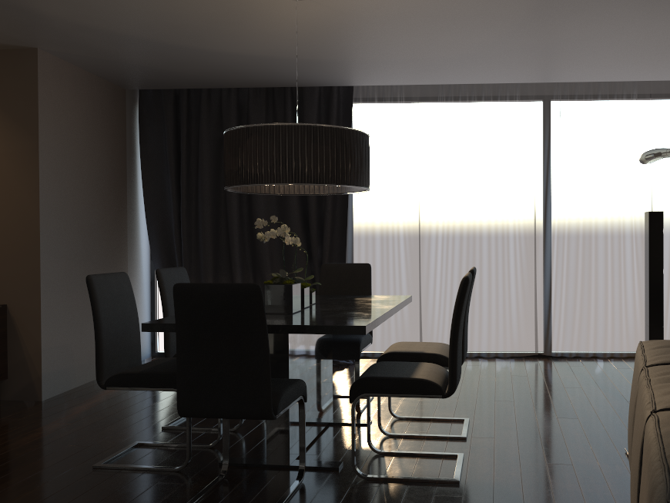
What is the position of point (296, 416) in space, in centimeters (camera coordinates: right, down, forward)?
(-19, 85, 354)

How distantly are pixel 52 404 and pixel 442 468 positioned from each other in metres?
2.98

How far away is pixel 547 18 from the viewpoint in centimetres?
407

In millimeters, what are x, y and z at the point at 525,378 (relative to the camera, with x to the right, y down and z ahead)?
(1542, 1032, 5373)

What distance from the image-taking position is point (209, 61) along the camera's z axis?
5.29 meters

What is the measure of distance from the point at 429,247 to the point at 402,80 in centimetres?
161

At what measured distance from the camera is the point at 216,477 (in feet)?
10.8

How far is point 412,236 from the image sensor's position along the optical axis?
642cm

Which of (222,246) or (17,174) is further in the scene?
(222,246)

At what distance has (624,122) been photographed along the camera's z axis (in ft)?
20.1

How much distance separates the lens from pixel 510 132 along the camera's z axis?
6.23 m

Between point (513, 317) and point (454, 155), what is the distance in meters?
1.64

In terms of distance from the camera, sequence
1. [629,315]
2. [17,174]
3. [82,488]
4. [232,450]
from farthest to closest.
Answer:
[629,315]
[17,174]
[232,450]
[82,488]

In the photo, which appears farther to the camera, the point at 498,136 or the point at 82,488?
the point at 498,136

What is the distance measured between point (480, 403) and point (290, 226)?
260 cm

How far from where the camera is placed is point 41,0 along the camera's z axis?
4030mm

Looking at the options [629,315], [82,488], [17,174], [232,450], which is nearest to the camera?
[82,488]

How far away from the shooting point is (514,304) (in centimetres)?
629

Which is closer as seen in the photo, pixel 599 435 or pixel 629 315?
pixel 599 435

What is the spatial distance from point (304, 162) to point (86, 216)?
9.50 feet

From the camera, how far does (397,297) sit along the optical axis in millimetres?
4342

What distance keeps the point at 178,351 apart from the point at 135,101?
4.28 meters

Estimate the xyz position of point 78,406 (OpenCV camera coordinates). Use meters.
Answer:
(-1.75, 1.06, 4.88)
